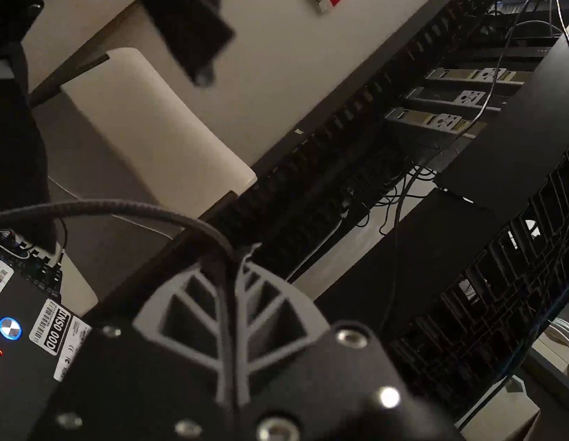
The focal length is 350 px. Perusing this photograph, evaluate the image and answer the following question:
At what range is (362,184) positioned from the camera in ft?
3.80

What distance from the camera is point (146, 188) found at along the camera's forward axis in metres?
0.73

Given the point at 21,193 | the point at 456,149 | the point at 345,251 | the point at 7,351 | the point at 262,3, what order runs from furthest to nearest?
the point at 345,251 > the point at 262,3 > the point at 456,149 > the point at 7,351 > the point at 21,193

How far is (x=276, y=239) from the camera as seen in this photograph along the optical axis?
1102 millimetres

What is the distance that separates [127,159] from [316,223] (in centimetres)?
63.9

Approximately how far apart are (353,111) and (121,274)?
36.71 inches

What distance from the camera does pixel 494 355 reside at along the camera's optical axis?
0.56 m

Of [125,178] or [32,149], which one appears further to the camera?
[125,178]

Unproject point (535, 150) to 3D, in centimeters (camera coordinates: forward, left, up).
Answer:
(46.6, -35.5, 9.0)

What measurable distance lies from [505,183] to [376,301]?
0.780 ft

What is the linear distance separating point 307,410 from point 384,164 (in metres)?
1.16

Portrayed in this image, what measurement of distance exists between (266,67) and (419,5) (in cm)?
60.0

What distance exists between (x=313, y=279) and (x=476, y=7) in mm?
1116

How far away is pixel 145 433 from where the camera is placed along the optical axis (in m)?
0.05

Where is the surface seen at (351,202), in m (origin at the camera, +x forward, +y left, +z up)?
(1.176, -0.227, 0.058)

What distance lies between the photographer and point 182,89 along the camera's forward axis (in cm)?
96.1

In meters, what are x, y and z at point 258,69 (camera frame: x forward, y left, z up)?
(1.015, 0.072, 0.468)

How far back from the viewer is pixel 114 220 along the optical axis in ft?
3.46

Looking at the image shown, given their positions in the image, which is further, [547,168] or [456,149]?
[456,149]

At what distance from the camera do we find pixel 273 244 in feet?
3.64

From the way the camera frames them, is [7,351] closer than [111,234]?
Yes

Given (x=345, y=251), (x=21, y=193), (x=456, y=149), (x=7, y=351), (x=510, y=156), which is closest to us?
(x=21, y=193)

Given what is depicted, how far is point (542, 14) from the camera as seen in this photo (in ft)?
2.58
